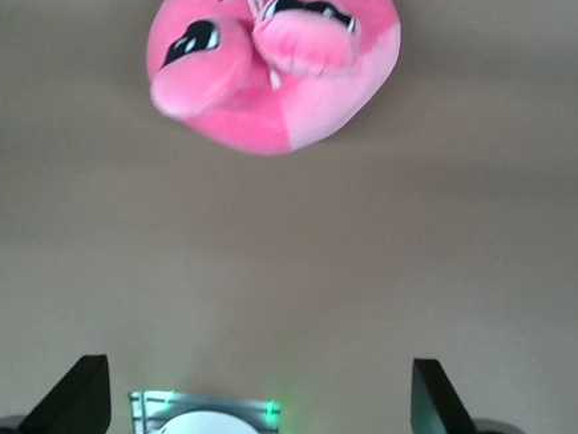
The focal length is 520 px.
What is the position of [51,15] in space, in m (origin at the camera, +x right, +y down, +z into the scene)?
(-0.209, -0.177, 0.443)

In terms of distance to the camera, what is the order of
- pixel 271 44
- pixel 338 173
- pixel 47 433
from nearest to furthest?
pixel 47 433 < pixel 271 44 < pixel 338 173

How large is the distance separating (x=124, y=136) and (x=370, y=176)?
0.244m

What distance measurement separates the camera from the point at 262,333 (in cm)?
62.2

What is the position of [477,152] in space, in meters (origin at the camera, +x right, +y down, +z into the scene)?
(0.181, -0.062, 0.486)

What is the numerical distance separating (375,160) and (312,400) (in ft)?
1.128

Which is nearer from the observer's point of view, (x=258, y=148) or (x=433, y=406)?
(x=433, y=406)

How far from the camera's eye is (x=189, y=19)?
311 millimetres

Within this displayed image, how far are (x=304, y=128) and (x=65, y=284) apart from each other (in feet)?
1.311

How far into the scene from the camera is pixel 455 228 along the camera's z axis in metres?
0.531

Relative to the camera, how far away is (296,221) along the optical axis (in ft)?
1.765

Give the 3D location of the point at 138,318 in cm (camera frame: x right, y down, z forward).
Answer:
(-17.8, 12.0, 62.1)

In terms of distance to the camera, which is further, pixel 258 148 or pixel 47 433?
pixel 258 148

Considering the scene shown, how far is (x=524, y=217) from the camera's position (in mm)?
520

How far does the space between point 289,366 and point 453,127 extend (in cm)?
35.4

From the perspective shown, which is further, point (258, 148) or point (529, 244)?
point (529, 244)

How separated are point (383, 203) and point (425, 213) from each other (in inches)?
1.80

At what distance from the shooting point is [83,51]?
1.503 ft

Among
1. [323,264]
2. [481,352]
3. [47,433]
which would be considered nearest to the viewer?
[47,433]

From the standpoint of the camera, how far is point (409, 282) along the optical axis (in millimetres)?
571

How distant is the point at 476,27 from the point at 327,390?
463mm

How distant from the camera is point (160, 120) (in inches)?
19.25

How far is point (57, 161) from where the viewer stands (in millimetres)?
519
